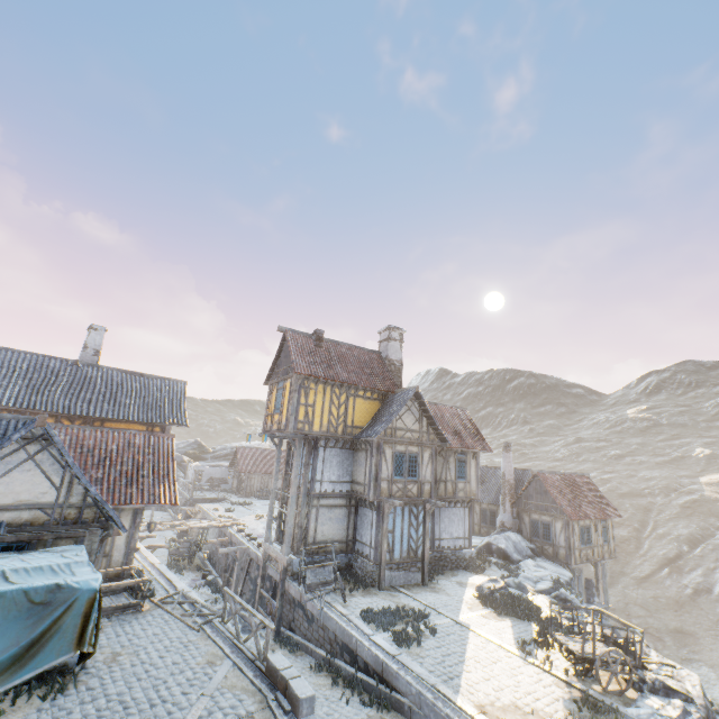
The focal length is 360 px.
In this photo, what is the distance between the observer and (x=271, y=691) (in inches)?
367

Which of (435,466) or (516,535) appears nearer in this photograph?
(435,466)

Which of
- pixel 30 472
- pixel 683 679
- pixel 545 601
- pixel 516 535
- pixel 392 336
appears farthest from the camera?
pixel 516 535

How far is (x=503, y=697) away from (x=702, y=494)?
63.8 m

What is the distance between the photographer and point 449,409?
83.3 feet

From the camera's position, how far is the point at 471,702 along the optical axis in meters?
9.55

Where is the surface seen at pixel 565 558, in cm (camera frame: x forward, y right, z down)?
(2483, 1424, 1377)

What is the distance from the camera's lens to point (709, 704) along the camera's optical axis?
10398 mm

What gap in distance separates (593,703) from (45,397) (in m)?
24.8

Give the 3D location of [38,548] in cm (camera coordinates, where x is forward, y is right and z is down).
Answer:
(952, -850, 501)

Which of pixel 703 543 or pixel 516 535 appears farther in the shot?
pixel 703 543

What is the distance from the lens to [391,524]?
1848 centimetres

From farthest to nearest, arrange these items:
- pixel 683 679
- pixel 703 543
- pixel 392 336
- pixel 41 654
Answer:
pixel 703 543 → pixel 392 336 → pixel 683 679 → pixel 41 654

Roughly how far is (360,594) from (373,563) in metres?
1.67

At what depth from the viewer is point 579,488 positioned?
2873 cm

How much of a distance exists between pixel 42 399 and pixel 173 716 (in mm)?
16192

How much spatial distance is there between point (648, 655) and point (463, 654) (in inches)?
243

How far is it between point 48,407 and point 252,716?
16.9 metres

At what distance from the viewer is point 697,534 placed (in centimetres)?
4509

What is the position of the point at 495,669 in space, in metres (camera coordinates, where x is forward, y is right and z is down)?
(11.23, 4.27, 9.67)

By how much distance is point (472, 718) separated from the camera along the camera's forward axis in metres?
8.80

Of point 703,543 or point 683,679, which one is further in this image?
point 703,543

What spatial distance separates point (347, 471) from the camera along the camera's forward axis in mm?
20156
